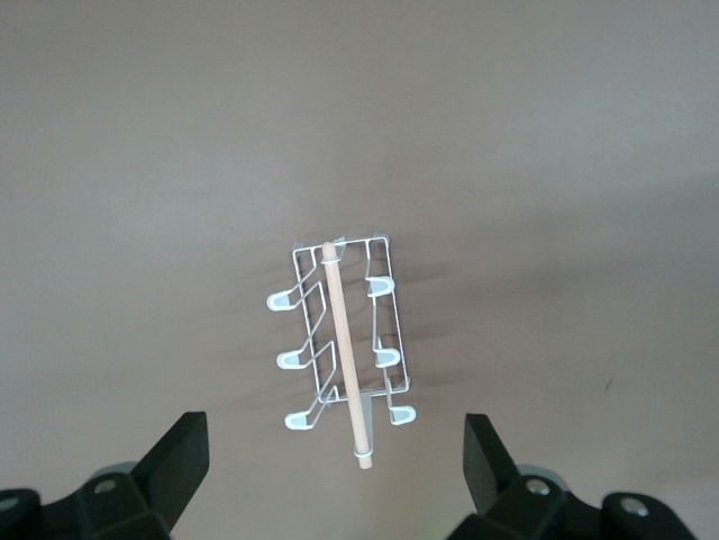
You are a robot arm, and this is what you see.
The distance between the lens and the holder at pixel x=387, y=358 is 47.0 cm.
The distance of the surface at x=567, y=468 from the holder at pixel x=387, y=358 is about 40.2 cm.
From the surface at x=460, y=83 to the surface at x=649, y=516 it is 57.7 cm.
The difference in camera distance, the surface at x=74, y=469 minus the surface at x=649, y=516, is 57.6 cm.
